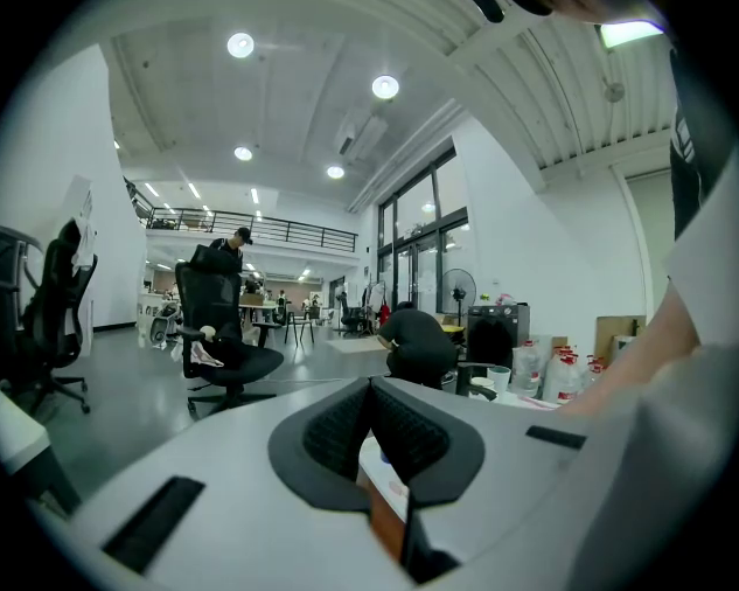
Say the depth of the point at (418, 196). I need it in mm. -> approx. 4478mm
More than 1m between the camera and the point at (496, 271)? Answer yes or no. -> yes
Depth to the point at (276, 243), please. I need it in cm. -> approx. 539.6cm
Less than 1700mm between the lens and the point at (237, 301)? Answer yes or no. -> yes
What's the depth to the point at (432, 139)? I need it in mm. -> approx. 3381mm
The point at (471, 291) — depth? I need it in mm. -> approx. 2649mm
